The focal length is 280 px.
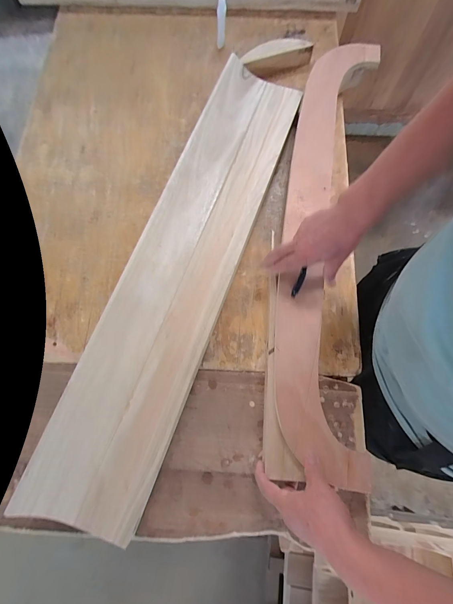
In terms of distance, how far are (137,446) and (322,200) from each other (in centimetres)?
55.1

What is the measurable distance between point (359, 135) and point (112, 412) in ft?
6.383

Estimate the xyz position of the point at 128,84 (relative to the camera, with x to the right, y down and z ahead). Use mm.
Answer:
(-251, -554, 744)

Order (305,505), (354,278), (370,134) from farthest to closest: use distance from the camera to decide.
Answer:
(370,134) → (354,278) → (305,505)

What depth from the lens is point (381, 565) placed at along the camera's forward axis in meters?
0.280

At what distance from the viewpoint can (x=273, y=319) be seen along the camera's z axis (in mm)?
502

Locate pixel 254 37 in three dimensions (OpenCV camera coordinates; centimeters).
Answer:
(7.8, -72.4, 80.2)

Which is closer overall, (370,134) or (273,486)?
(273,486)

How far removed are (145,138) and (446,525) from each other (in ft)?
4.977

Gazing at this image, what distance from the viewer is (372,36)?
1.244m

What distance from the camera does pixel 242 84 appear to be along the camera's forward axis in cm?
65.7

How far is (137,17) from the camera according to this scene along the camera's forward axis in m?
0.811

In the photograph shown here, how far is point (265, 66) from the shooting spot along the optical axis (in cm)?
73.3

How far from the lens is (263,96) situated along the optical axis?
66.0cm

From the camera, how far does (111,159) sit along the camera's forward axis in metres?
0.668

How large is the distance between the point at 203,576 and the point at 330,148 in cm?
142.7

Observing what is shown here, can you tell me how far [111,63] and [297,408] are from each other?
3.141ft

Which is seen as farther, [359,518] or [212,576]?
[212,576]

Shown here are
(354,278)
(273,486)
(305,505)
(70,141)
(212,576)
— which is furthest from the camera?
(212,576)

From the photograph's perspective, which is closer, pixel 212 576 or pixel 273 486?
pixel 273 486

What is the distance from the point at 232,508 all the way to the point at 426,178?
552 millimetres

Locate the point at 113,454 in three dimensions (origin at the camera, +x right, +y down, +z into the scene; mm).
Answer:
(-176, 240, 438)

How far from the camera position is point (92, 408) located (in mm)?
440
